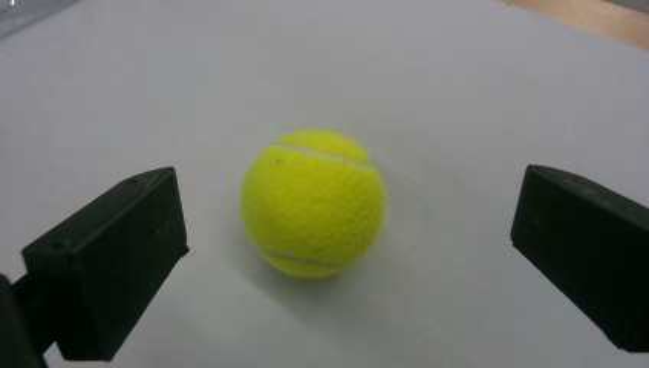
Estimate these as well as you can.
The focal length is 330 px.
<question>How far is the point at [355, 123] from me, looking through this camera? No need to be exact.</question>
<answer>The point at [355, 123] lies at roughly 23cm from the camera.</answer>
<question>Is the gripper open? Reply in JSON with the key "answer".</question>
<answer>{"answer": "yes"}</answer>
<question>I need to know which of the point at [317, 170] and the point at [544, 52] is farther from the camera.</question>
<answer>Of the point at [317, 170] and the point at [544, 52], the one farther from the camera is the point at [544, 52].</answer>
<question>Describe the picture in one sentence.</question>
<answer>A bright yellow-green tennis ball sits on a pale surface between two dark gripper jaws.</answer>
<question>As seen in the photo, which lies farther from the camera: the point at [313, 321] or the point at [271, 134]?</question>
<answer>Checking the point at [313, 321] against the point at [271, 134], the farther from the camera turns out to be the point at [271, 134].</answer>
<question>Of the two, the tennis ball at [314, 201] and the point at [242, 115], which is closest to the camera?</question>
<answer>Of the tennis ball at [314, 201] and the point at [242, 115], the one in front from the camera's view is the tennis ball at [314, 201].</answer>
